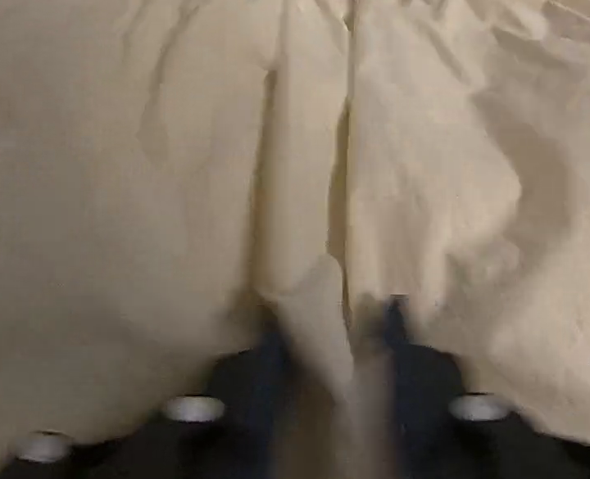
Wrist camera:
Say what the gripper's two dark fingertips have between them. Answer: a fold of fabric
What's the camera depth reading for the spot at (355, 151) (cm)? Roughly is fine. Return JSON. Answer: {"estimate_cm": 16}
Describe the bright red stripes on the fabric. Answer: The fabric has no red stripes; it is plain and wrinkled.
Depth to the cream garment near (183, 149), please. (Unit: cm) Roughly is fine. Return JSON. Answer: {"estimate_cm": 15}
The spot at (420, 435) further away than the spot at (156, 211)? Return JSON. Answer: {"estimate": false}
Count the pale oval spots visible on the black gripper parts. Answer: There are three pale oval spots.
Of the two, the spot at (416, 412) and the spot at (358, 115), which is closest to the camera? Return JSON. Answer: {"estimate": "spot at (416, 412)"}
